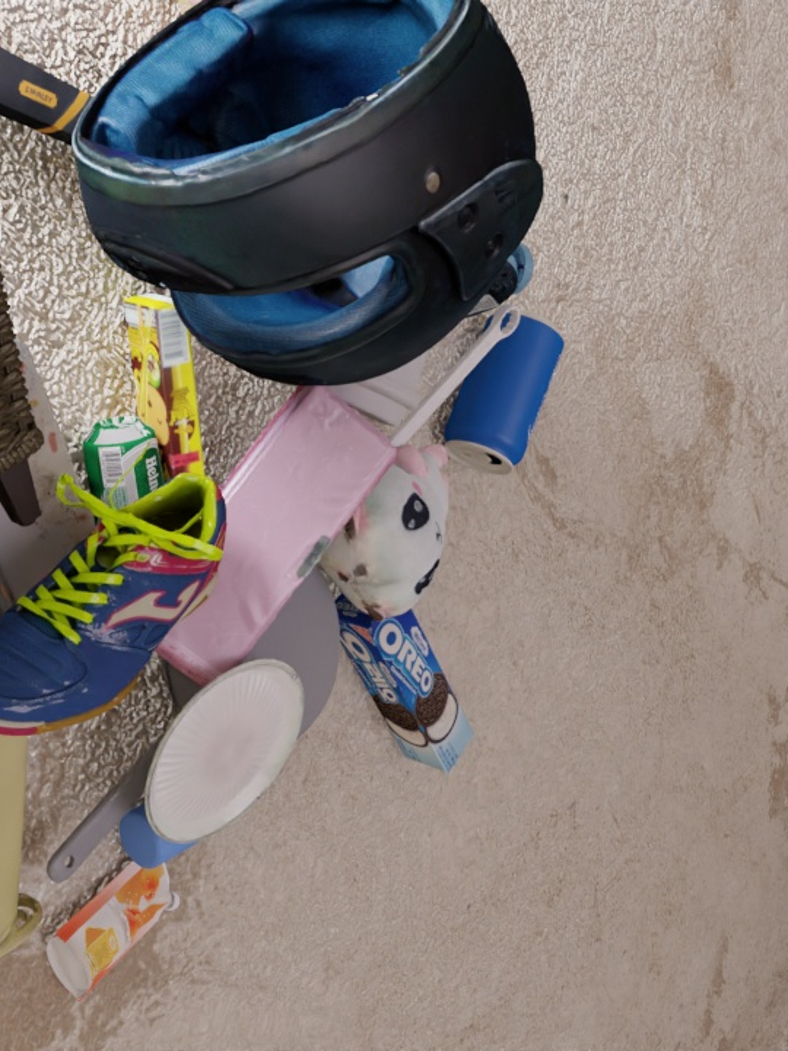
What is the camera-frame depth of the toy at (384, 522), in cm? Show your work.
Edges: (445, 448), (340, 593)
Physical size across the view ≈ 15.3 cm
Size in pixels = √((445 - 340)² + (593 - 448)²) = 179 px
Focal length ≈ 1340 px
Depth = focal length · physical size / size in pixels = 1340 · 15.3 / 179 = 114.5 cm
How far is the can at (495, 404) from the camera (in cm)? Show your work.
Edges: (530, 317), (473, 466)
Physical size across the view ≈ 15.3 cm
Size in pixels = √((530 - 473)² + (466 - 317)²) = 160 px
Depth = focal length · physical size / size in pixels = 1340 · 15.3 / 160 = 128.1 cm
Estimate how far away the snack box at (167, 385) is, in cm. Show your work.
Edges: (152, 294), (175, 475)
Physical size across the view ≈ 13.1 cm
Size in pixels = √((175 - 152)² + (475 - 294)²) = 182 px
Depth = focal length · physical size / size in pixels = 1340 · 13.1 / 182 = 96.5 cm
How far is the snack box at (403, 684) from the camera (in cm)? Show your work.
Edges: (345, 598), (429, 766)
Physical size across the view ≈ 17.6 cm
Size in pixels = √((429 - 345)² + (766 - 598)²) = 188 px
Depth = focal length · physical size / size in pixels = 1340 · 17.6 / 188 = 125.4 cm
